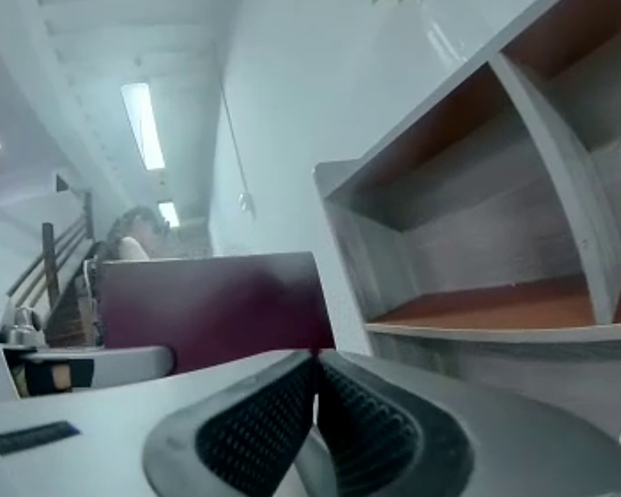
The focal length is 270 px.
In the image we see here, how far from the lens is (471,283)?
13.88 inches

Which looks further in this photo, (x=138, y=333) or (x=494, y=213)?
(x=494, y=213)

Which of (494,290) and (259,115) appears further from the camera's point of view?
(259,115)

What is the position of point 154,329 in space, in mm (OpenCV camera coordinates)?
(-119, 64, 189)

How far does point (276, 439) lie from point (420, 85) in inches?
17.55

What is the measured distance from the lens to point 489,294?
303 mm

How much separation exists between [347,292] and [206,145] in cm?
277.2

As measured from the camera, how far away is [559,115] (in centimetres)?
15.7

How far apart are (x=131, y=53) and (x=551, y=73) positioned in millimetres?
2336

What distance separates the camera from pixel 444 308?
1.070ft

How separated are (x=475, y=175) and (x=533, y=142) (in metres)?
0.087

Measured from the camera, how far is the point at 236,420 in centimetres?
6.9

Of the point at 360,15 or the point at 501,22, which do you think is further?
the point at 360,15

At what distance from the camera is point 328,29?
49.2 cm

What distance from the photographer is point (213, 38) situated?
155.0cm

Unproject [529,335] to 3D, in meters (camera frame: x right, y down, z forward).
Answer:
(0.178, 0.075, 0.178)

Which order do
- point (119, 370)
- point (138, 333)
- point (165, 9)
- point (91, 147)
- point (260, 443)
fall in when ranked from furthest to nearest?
point (91, 147) → point (165, 9) → point (138, 333) → point (119, 370) → point (260, 443)

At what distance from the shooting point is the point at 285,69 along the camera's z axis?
72.4 cm

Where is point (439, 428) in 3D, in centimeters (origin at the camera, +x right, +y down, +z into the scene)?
(3.2, 4.7, 5.8)

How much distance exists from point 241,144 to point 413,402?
4.911 feet

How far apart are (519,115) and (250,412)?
14.12 inches

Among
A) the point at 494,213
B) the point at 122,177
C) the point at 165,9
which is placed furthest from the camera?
the point at 122,177

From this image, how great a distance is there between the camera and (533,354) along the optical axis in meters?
0.283
